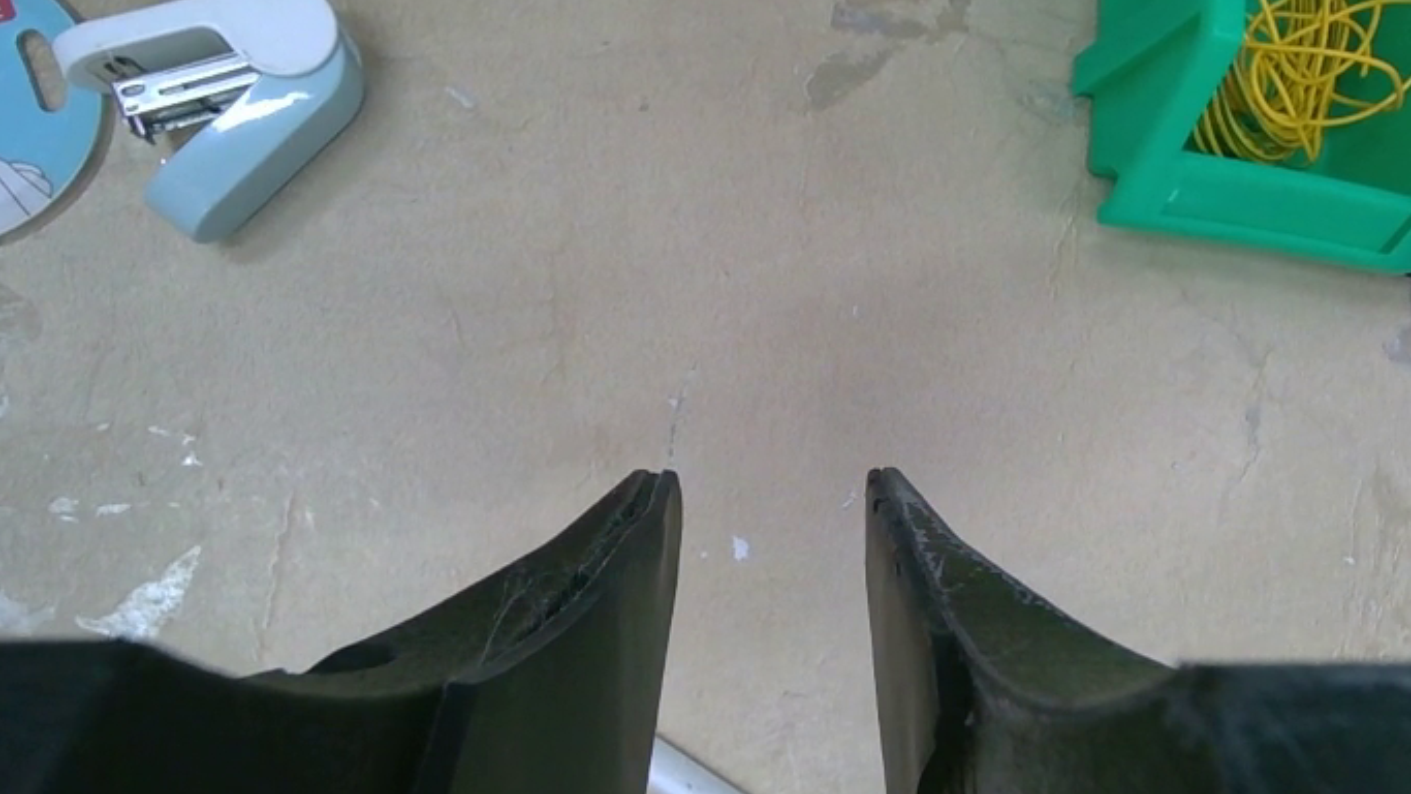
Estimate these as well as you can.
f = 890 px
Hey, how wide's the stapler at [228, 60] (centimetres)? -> Around 6.0 centimetres across.
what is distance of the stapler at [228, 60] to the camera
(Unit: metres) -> It's about 0.224 metres away.
